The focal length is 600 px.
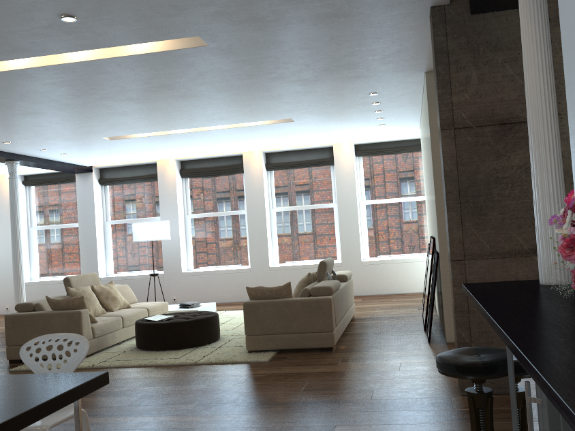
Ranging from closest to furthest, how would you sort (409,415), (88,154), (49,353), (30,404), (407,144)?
(30,404)
(49,353)
(409,415)
(88,154)
(407,144)

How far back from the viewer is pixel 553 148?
327 centimetres

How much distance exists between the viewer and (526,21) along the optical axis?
332 cm

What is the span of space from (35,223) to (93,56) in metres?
9.07

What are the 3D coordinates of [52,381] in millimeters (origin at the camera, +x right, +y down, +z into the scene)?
(-1054, 748, 2768)

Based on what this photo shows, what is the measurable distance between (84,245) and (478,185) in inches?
400

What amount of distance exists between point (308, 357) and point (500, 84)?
11.2ft

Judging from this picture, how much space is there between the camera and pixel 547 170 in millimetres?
3268

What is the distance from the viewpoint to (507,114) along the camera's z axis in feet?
14.8

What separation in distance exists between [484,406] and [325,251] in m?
9.45

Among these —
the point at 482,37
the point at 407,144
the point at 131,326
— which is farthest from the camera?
the point at 407,144

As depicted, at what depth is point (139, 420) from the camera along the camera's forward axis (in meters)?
4.59

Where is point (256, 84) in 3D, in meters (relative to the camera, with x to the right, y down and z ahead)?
(-0.34, -1.46, 6.71)

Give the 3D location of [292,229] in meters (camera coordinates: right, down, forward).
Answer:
(0.11, 0.28, 12.35)

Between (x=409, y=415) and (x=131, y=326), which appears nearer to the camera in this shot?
(x=409, y=415)

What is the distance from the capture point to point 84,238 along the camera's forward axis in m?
12.9

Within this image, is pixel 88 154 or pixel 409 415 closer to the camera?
pixel 409 415

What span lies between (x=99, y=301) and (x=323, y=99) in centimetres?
426

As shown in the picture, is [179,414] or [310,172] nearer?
[179,414]

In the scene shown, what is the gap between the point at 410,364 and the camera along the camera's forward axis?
5686mm

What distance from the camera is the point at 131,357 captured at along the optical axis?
7.05m

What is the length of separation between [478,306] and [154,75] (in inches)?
173

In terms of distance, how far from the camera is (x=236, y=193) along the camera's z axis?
12.6 meters
